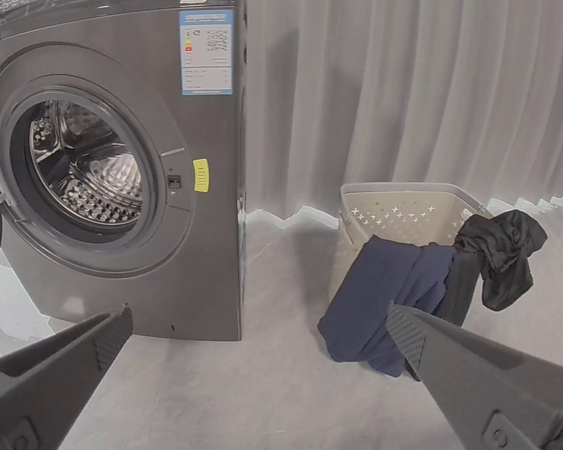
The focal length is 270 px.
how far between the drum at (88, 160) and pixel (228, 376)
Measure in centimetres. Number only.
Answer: 70
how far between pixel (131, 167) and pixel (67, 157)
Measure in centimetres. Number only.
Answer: 21
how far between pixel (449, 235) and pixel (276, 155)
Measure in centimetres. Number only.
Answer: 64
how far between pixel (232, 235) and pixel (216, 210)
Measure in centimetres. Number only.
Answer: 6
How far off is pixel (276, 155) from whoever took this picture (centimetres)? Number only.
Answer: 99
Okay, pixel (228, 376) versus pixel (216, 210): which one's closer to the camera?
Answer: pixel (216, 210)
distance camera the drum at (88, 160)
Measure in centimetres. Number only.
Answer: 66
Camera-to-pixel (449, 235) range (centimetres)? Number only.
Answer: 74
